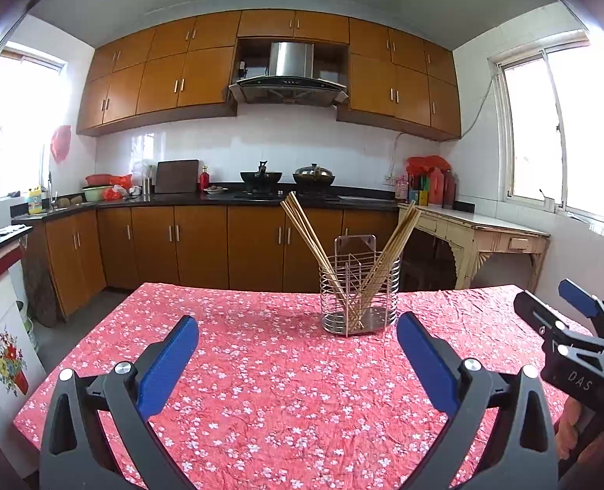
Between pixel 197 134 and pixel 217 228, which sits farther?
pixel 197 134

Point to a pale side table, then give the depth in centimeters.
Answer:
(474, 232), 80.1 centimeters

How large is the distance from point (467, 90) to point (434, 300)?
6.984ft

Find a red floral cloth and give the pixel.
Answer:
(284, 383)

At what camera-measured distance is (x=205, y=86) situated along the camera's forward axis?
140.1 centimetres

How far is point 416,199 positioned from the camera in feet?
6.40

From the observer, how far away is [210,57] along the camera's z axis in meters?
1.33

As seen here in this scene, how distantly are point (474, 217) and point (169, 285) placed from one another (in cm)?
145.2

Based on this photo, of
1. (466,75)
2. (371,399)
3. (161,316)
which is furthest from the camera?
(466,75)

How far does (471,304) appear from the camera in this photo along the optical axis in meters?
0.51

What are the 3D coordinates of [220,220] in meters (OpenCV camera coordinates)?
(-0.526, -0.161, 1.483)

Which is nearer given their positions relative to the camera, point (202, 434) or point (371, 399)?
point (202, 434)

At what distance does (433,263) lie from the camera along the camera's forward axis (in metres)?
1.38

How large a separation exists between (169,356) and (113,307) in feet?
6.08

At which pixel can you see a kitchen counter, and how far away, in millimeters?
[237, 199], 1480 millimeters

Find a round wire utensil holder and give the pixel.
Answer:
[359,298]

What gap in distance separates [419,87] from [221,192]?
1.90 m

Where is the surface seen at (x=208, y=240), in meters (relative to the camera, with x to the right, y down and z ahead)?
(-0.621, -0.029, 1.510)

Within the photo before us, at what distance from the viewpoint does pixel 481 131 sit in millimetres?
1411

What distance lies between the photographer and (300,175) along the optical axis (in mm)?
1683

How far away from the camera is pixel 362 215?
1.56 m
